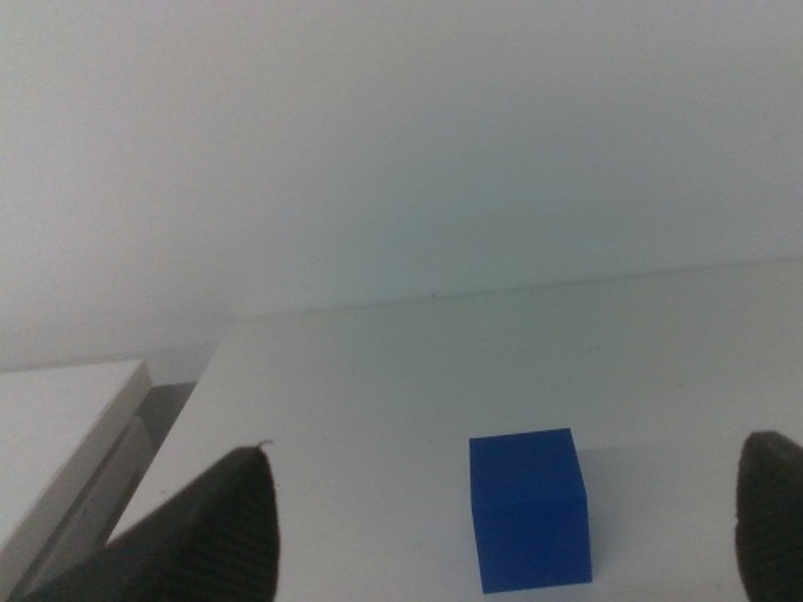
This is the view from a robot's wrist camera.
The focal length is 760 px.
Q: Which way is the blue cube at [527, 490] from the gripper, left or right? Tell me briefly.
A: Right, judging by the image.
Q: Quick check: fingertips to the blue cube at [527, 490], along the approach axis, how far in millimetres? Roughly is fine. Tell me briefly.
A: About 170 millimeters along the axis.
